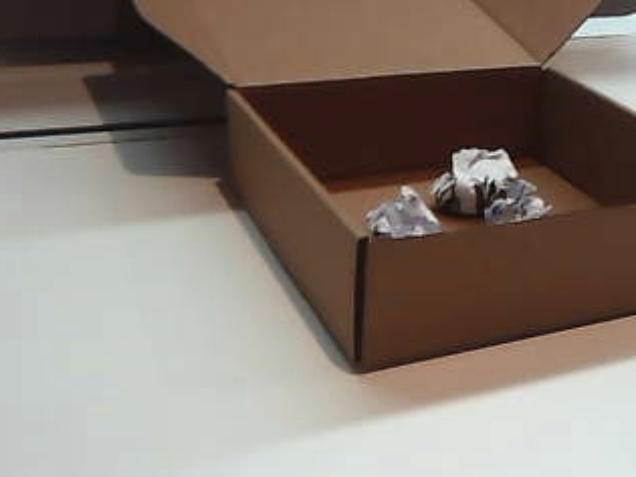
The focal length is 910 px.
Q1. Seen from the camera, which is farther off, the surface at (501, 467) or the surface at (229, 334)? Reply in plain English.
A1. Looks like the surface at (229, 334).

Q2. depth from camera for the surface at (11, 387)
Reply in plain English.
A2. Roughly 37.4 centimeters from the viewpoint.

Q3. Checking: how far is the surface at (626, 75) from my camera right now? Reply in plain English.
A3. 75.3 centimeters, roughly.

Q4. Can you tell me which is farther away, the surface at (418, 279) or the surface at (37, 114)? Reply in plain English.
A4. The surface at (37, 114) lies farther out.

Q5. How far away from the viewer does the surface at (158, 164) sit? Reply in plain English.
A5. 56.4 centimeters or so.

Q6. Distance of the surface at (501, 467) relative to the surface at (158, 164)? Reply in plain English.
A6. Best guess: 31.1 centimeters.

